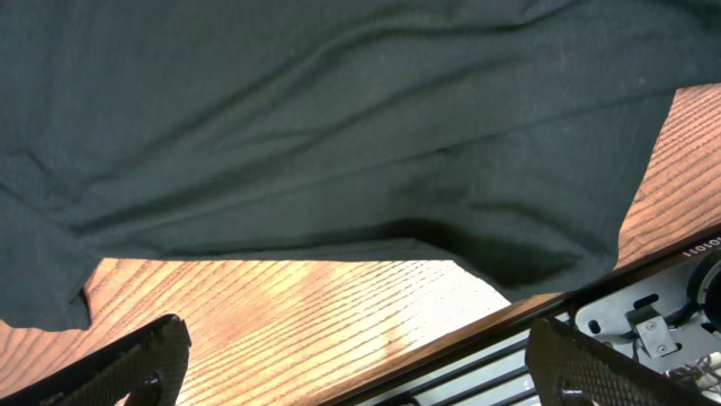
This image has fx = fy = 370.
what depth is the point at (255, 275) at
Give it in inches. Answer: I'd estimate 11.3 inches.
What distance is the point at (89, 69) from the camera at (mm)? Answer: I'd say 260 millimeters.
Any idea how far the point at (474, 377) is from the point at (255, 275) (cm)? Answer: Just about 18.4 centimeters.
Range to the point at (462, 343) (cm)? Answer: 28.4 centimeters.
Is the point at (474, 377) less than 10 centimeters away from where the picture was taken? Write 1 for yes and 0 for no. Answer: 0
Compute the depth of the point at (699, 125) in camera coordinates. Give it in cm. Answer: The camera is 23.6 centimeters from the point at (699, 125).
